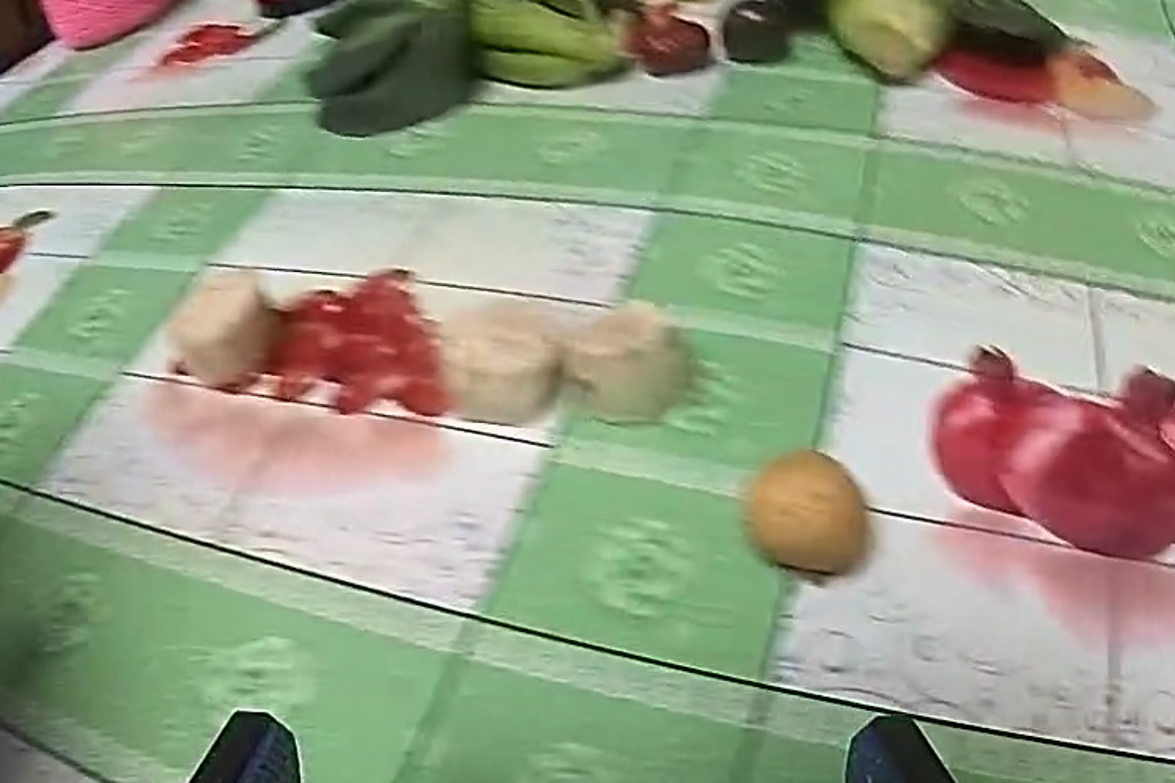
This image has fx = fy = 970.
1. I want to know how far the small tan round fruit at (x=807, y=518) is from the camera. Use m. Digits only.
0.176
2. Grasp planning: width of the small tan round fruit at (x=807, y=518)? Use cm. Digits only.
2.4
